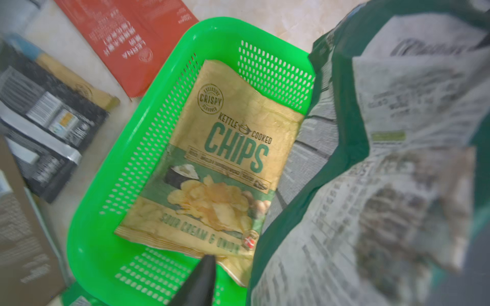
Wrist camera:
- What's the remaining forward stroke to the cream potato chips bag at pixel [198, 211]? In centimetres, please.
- 13.6 cm
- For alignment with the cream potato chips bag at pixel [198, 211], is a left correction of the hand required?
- Yes
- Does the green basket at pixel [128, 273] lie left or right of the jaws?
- Left
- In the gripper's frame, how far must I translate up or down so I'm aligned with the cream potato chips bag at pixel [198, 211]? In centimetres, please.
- 9.3 cm down
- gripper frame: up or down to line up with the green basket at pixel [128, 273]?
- Down
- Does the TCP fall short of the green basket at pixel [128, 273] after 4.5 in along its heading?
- No
